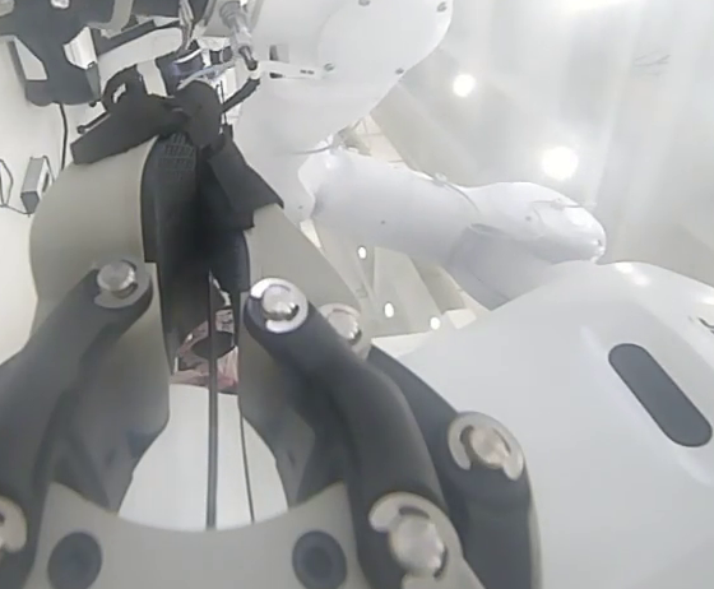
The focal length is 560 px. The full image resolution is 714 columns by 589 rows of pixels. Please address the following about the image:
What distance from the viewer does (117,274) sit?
0.090 metres

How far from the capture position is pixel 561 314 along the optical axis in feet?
1.577

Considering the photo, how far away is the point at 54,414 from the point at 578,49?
5384mm

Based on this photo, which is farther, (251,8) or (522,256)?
(522,256)

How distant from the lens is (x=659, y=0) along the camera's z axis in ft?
13.814

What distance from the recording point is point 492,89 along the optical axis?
551.5 centimetres

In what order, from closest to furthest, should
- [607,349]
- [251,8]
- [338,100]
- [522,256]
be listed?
[251,8], [338,100], [607,349], [522,256]

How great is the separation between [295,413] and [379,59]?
0.254 metres

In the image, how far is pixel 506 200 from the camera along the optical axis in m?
0.621

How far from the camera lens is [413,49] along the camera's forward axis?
0.987ft

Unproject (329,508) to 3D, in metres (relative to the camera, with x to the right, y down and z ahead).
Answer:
(-0.005, 0.024, 0.076)

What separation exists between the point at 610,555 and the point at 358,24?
1.043ft

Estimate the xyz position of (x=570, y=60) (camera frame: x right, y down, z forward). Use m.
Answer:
(1.679, -1.935, 4.851)

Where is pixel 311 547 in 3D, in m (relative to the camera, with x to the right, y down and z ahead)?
(-0.006, 0.026, 0.071)

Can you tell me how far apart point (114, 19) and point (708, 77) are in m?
4.806

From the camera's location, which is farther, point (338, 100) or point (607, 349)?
point (607, 349)

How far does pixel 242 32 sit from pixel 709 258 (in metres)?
5.002

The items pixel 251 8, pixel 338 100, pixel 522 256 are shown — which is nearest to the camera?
pixel 251 8

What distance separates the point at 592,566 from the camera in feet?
1.301

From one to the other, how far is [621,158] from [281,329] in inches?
207.55

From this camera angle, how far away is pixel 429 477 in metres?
0.078

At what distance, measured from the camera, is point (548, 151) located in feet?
17.332

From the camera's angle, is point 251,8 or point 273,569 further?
point 251,8
